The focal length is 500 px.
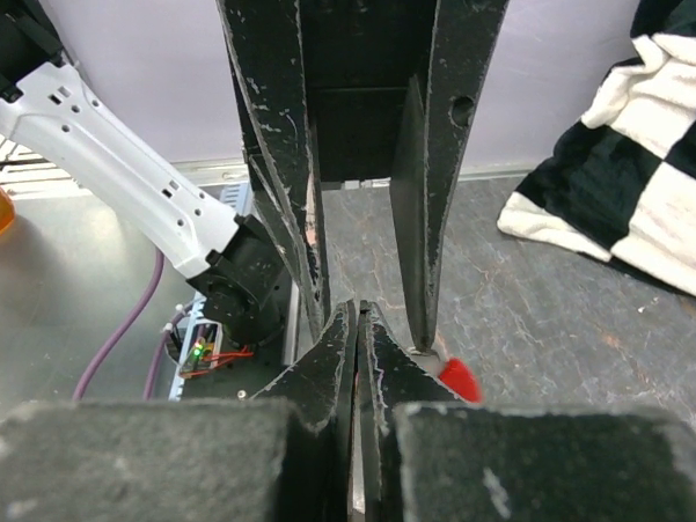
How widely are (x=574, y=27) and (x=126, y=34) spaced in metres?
0.560

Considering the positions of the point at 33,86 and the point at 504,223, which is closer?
the point at 33,86

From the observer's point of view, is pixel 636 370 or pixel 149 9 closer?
pixel 636 370

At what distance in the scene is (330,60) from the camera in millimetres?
158

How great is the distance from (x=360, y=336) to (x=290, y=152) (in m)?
0.063

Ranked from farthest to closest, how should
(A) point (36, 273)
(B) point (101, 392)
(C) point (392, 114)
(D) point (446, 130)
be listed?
(A) point (36, 273) → (B) point (101, 392) → (C) point (392, 114) → (D) point (446, 130)

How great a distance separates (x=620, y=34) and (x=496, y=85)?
0.521 feet

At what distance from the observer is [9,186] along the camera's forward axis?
785 mm

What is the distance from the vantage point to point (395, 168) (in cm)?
19.3

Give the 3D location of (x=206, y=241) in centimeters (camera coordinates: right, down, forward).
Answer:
(-12.2, -1.7, 43.6)

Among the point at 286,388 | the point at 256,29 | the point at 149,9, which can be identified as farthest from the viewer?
the point at 149,9

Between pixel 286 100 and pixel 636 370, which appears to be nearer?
pixel 286 100

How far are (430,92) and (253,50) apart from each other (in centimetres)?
5.2

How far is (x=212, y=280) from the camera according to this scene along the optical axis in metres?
0.448

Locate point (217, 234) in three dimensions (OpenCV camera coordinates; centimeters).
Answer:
(-11.4, -2.3, 44.2)

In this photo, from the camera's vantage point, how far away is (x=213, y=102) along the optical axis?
0.701 m

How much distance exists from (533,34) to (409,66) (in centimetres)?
54.6

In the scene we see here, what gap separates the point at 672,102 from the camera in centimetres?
48.1

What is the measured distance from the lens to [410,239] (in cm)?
17.1

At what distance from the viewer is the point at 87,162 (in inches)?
15.43

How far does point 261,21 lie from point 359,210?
0.550m

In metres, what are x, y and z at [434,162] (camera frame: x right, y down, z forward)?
(0.027, -0.030, 0.154)

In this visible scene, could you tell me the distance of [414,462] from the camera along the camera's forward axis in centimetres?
3.3
